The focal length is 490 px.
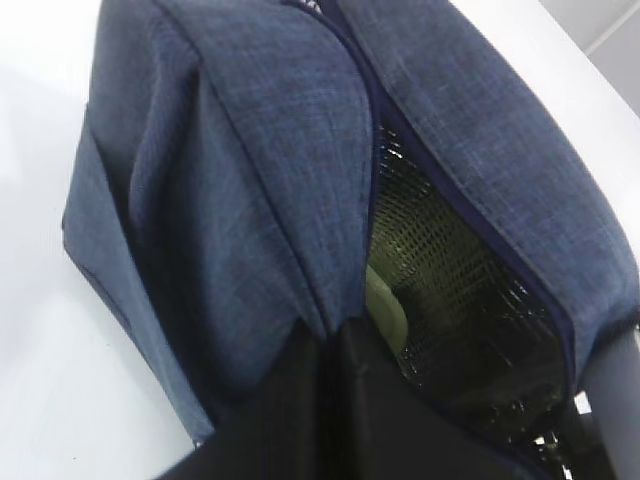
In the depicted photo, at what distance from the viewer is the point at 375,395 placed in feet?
0.270

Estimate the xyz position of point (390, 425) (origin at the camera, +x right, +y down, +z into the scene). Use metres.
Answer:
(0.010, 0.030, 0.074)

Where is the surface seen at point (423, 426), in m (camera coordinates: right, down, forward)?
(0.015, 0.031, 0.075)

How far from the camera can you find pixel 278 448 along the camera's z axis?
0.068 m

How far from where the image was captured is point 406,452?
67mm

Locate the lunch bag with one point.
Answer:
[271,191]

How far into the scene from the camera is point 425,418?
7.6 cm

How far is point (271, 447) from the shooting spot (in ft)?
0.223

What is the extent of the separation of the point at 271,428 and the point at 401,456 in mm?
20

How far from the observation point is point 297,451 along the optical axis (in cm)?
6.7

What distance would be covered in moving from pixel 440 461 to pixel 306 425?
0.067ft

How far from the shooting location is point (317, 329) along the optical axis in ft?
0.337

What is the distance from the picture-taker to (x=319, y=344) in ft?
0.330
